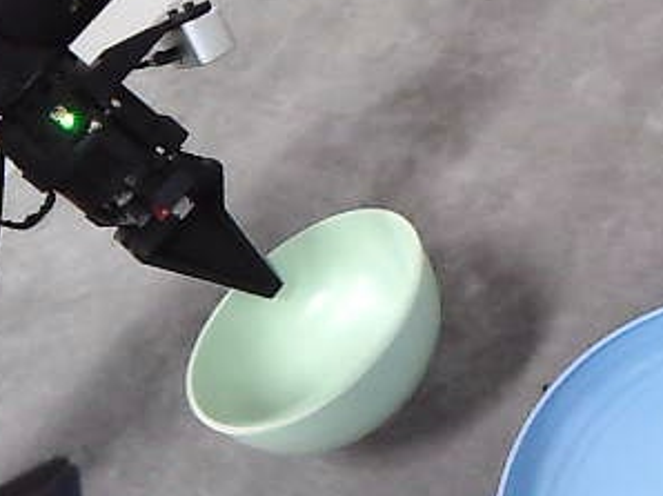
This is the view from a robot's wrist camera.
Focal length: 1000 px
### how far apart the surface at x=83, y=132 and the bowl located at x=321, y=341
(in centimeters) Answer in a sentence.
I'd say 16.4 centimetres.

### Depth check: which is nearer the camera, the surface at x=123, y=179 or the surface at x=323, y=156? Tell me briefly.
the surface at x=123, y=179

### Which of the bowl located at x=321, y=341 and the surface at x=83, y=132 is at the greater distance from the camera? Answer in a sentence.
The farther one is the bowl located at x=321, y=341.

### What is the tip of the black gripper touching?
The tip of the gripper is at the rim of the pale green bowl.

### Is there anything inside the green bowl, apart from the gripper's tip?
No, the green bowl looks empty.

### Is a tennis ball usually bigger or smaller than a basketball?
A tennis ball is smaller than a basketball.

### Is the surface at x=552, y=161 nearer to the camera than the surface at x=334, y=430, or the other way round? Tell me briefly.
The surface at x=334, y=430.

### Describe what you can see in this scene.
A black robot gripper with a small green light is holding a pale green bowl by its rim. Below is a mottled grey surface, and part of a round blue dish shows at the lower right. A dark object also pokes into view at the bottom left.

